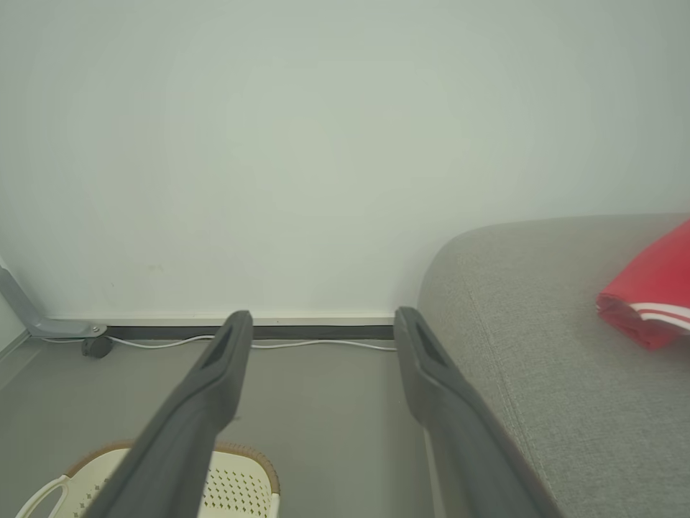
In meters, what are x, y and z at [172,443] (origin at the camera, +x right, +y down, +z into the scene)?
(-0.033, 0.035, 0.063)

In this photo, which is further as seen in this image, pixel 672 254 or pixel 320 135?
pixel 320 135

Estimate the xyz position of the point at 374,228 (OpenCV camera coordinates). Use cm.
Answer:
(5.5, -5.9, 70.9)

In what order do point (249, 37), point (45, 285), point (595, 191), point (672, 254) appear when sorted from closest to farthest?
point (672, 254)
point (249, 37)
point (595, 191)
point (45, 285)

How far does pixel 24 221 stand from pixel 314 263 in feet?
2.17

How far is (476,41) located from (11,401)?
118.2 cm

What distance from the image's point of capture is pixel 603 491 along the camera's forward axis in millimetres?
199

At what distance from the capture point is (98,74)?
58.7cm

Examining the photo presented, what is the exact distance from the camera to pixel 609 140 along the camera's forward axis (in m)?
0.60

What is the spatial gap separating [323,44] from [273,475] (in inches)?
23.99

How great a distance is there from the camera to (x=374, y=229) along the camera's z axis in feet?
2.33

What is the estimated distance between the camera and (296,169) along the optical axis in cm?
65.7

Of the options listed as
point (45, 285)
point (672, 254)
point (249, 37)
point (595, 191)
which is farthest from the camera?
point (45, 285)

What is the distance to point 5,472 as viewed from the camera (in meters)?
0.58

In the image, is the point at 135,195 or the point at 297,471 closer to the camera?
the point at 297,471

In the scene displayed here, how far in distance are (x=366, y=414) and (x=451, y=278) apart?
0.36 metres

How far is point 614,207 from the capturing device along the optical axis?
65.7 cm

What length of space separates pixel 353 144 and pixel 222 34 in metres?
0.26

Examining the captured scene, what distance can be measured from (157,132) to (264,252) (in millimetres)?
298

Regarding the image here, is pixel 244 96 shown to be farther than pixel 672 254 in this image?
Yes

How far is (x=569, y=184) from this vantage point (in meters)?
0.65

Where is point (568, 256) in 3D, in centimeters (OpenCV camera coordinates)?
(24.0, -0.2, 39.8)

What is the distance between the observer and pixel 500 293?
37.5 cm
